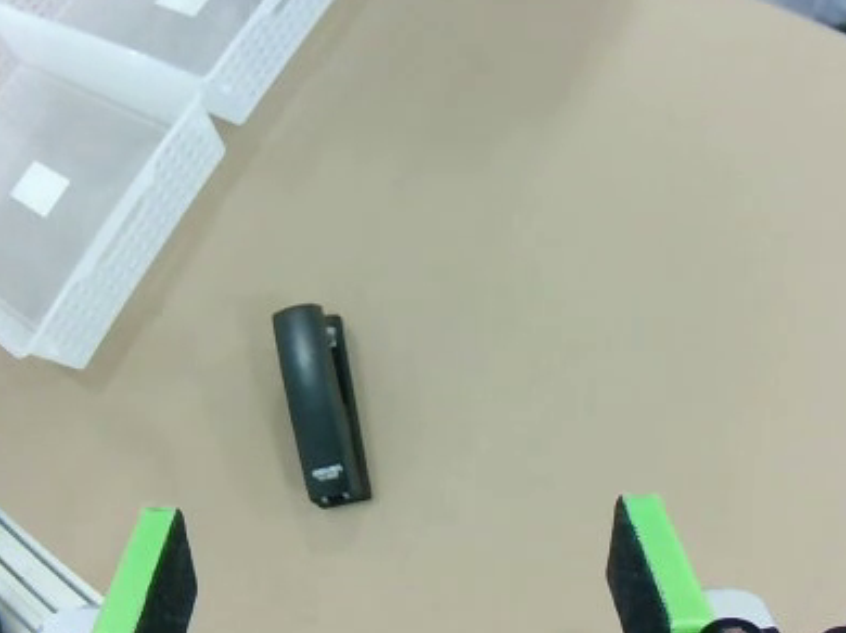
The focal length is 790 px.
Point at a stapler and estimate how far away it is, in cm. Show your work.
Location: (317, 406)
Edge pixels: (304, 303), (339, 506)
Size in the image = √((339 - 304)² + (506 - 303)²) = 206 px
Actual size ≈ 11.8 cm
Distance from the camera = focal length · actual size / size in the image = 790 · 11.8 / 206 = 45.3 cm
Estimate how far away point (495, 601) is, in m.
0.422
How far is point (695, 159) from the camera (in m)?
0.489
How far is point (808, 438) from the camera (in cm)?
41.4
